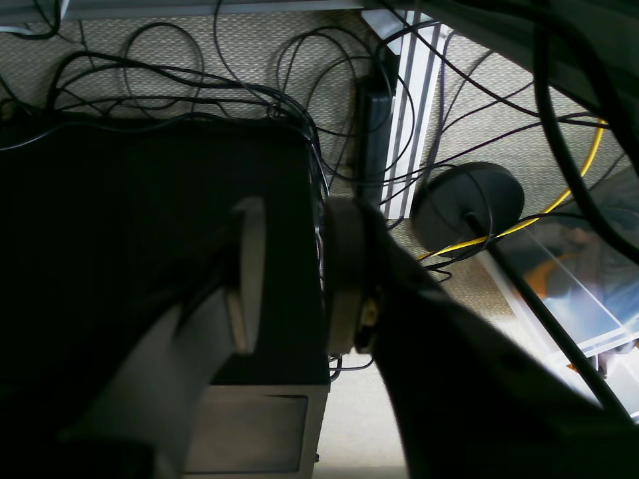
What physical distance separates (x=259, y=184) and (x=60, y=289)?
8.83 inches

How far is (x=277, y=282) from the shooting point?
297 mm

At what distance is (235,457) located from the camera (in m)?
0.31

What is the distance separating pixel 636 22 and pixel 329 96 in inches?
17.95

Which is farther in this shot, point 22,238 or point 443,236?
point 443,236

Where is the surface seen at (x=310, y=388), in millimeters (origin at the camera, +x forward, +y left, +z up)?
(239, 6, -99)

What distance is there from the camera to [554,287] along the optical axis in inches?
27.68

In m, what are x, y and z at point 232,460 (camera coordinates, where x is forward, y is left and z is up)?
(0.313, 0.077, -0.195)

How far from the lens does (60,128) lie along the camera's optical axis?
1.686ft

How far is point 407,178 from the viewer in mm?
667

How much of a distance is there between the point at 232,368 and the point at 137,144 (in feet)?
1.25

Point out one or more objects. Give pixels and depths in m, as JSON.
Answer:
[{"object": "dark box", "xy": [88, 245], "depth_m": 0.325}]

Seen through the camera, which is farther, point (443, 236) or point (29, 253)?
point (443, 236)

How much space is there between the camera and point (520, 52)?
24.8 centimetres

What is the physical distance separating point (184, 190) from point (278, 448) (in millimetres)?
280

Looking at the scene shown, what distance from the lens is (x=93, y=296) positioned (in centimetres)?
28.3

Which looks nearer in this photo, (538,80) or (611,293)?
(538,80)

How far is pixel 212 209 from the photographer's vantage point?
37.9cm
